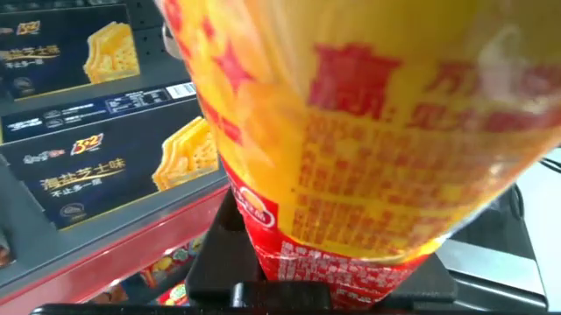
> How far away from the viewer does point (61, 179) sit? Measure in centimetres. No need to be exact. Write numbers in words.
twenty-three centimetres
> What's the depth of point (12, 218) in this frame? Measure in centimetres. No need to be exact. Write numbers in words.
twenty-five centimetres
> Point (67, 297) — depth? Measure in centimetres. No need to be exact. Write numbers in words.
twenty-four centimetres
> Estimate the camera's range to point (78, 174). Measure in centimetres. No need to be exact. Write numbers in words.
twenty-four centimetres
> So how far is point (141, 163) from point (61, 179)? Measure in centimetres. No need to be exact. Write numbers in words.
six centimetres
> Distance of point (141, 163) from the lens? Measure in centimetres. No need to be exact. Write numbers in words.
twenty-seven centimetres
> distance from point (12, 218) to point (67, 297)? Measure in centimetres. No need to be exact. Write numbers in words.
eight centimetres
